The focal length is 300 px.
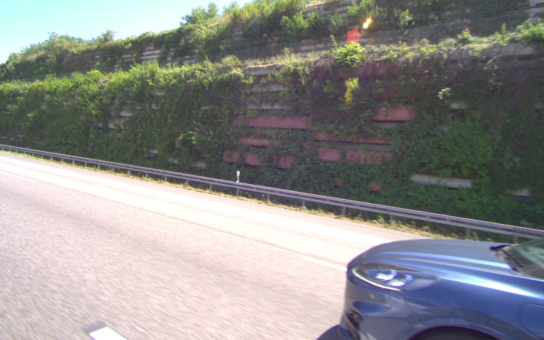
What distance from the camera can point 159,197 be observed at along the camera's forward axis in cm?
1203

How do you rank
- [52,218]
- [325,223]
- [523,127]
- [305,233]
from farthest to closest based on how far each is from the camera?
1. [523,127]
2. [325,223]
3. [305,233]
4. [52,218]

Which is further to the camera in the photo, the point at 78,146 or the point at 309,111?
the point at 78,146

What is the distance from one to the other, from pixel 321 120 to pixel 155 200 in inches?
417

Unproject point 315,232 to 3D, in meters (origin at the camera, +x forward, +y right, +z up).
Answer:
(8.60, 1.27, -1.73)

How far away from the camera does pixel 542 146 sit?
12081 millimetres

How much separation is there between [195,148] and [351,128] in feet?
39.1

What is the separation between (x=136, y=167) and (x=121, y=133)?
10698 mm

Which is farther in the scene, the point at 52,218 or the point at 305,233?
the point at 305,233

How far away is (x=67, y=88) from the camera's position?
3510 cm

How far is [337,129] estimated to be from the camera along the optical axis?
17.0 meters

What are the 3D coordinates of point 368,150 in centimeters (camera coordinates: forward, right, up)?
(1583, 514, 98)

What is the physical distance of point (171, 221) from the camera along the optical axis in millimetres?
7602

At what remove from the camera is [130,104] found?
27666mm

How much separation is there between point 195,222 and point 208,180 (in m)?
9.41

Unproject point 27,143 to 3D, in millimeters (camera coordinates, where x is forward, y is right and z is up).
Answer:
(37120, -29907, 3112)

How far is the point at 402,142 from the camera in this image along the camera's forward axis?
14.9 m

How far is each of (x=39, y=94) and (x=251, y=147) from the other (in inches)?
1357

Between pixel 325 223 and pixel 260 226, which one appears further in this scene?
pixel 325 223

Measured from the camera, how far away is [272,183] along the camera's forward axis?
18325 millimetres

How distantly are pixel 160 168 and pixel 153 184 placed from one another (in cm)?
578

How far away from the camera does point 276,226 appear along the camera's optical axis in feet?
28.7

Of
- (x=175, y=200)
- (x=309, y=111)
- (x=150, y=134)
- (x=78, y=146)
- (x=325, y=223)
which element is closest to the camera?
(x=325, y=223)
